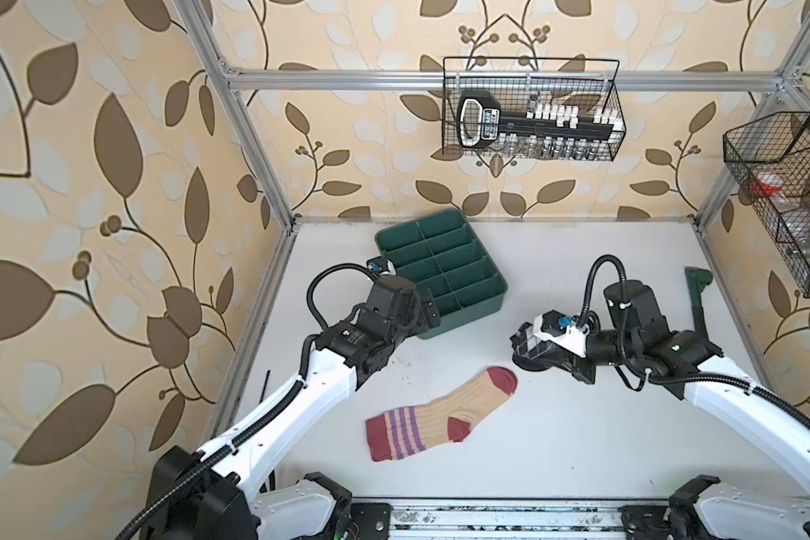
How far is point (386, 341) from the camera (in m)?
0.61
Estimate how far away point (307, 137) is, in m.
1.06
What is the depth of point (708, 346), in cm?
57.0
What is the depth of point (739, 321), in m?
1.07
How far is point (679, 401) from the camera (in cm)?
57.1
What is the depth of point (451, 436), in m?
0.84
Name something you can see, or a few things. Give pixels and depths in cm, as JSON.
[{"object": "red capped jar", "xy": [770, 184], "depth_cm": 81.7}, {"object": "black socket set holder", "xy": [481, 122], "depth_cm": 85.1}]
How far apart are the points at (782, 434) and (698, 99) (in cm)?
78.6
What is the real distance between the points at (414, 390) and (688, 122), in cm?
88.0
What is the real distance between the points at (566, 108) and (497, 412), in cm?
61.5
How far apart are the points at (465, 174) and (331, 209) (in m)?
0.40
